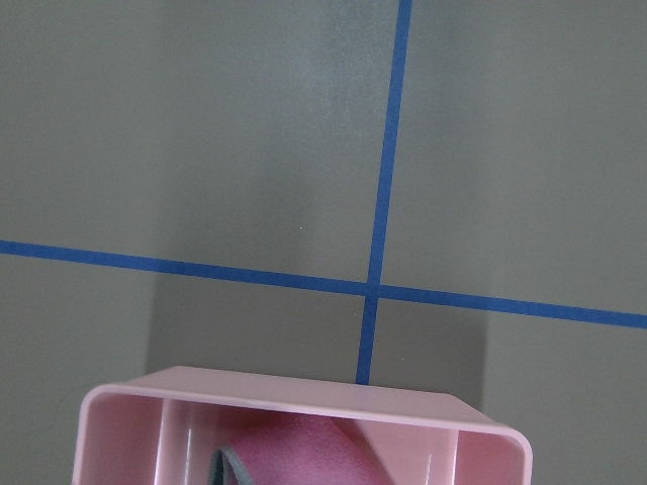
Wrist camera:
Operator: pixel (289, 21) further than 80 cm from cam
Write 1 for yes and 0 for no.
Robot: 0
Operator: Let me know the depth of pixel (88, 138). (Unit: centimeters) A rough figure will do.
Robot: 37 cm
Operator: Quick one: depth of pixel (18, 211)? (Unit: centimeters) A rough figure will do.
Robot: 37 cm
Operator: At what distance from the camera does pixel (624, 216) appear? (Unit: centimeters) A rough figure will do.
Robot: 36 cm
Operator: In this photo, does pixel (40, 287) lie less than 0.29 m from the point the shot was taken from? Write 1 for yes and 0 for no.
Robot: 0
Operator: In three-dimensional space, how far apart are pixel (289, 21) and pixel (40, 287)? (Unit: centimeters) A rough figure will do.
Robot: 29 cm
